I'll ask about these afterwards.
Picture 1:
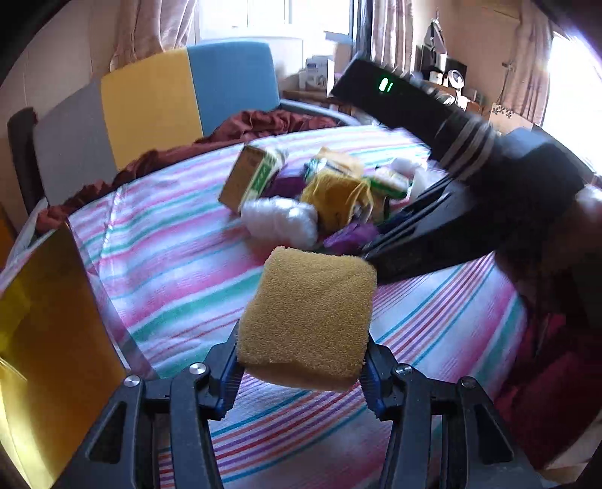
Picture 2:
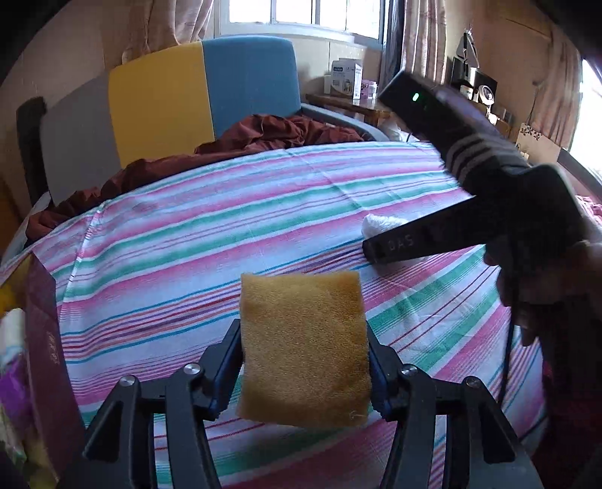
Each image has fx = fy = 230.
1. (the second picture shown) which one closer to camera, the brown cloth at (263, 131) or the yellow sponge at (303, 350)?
the yellow sponge
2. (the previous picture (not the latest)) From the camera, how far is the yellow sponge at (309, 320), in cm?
9.6 cm
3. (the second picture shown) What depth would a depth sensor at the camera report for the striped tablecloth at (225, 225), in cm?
23.3 cm
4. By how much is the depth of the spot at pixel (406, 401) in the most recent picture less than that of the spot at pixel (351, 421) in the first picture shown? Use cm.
5.5 cm
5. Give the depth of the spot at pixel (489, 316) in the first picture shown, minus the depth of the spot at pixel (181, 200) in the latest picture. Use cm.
-10.8 cm
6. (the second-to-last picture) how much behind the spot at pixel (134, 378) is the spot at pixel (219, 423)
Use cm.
4.9 cm
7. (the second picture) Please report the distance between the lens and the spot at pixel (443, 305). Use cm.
16.9 cm
